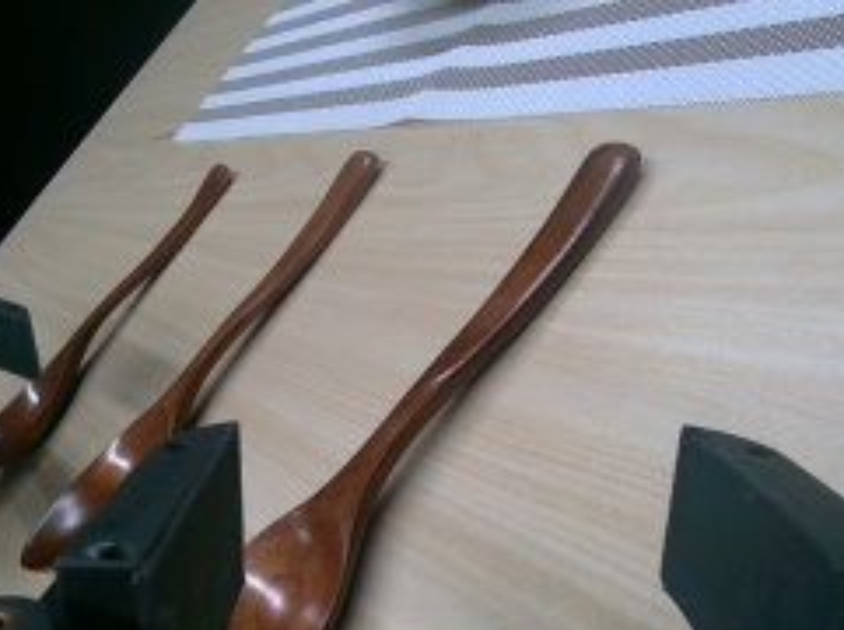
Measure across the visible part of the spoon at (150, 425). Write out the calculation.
Actual span ≈ 18.3 cm
Edges: (28, 569), (376, 163)
Span in pixels = √((376 - 28)² + (569 - 163)²) = 535 px
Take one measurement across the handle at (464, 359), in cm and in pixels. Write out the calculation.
Actual span ≈ 11.1 cm
Edges: (348, 505), (632, 149)
Span in pixels = √((632 - 348)² + (505 - 149)²) = 455 px
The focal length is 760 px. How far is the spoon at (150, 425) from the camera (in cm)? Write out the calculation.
Distance from the camera = focal length · actual span / span in pixels = 760 · 18.3 / 535 = 26.0 cm
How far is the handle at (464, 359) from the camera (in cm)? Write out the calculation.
Distance from the camera = focal length · actual span / span in pixels = 760 · 11.1 / 455 = 18.5 cm
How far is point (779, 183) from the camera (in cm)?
16.4
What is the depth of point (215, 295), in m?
0.30
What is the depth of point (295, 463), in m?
0.21
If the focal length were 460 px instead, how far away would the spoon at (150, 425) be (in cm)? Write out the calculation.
Distance from the camera = focal length · actual span / span in pixels = 460 · 18.3 / 535 = 15.7 cm
